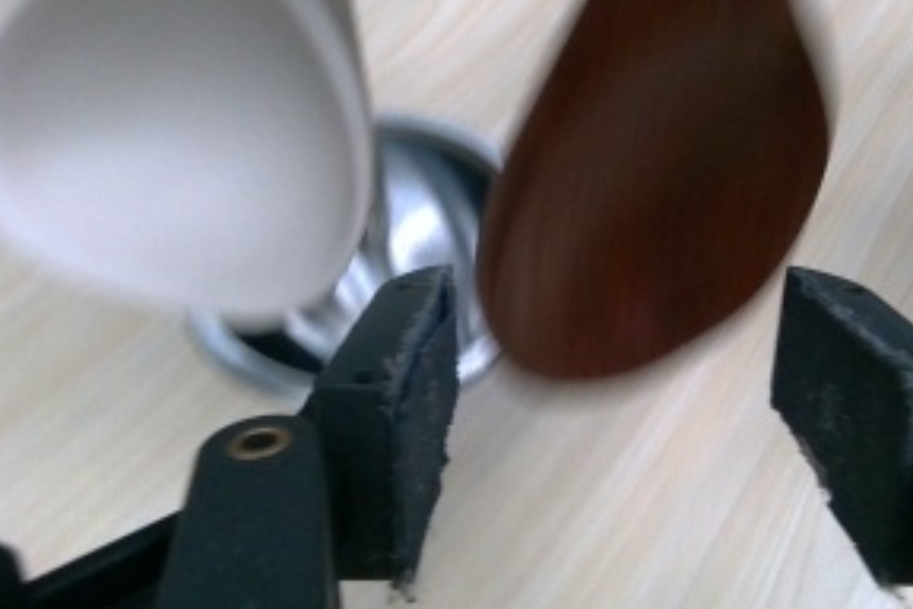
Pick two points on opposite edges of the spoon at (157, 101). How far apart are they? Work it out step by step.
Actual size ≈ 7.8 cm
Endpoints: (20, 10), (360, 237)
Size in the image = √((360 − 20)² + (237 − 10)²) = 409 px
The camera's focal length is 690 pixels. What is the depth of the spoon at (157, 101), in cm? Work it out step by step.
Distance = focal length × actual size / size in the image = 690 × 7.8 / 409 = 13.2 cm
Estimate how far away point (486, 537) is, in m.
0.224
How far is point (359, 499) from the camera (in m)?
0.072
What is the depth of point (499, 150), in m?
0.322
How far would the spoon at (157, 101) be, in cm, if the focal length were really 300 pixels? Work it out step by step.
Distance = focal length × actual size / size in the image = 300 × 7.8 / 409 = 5.7 cm
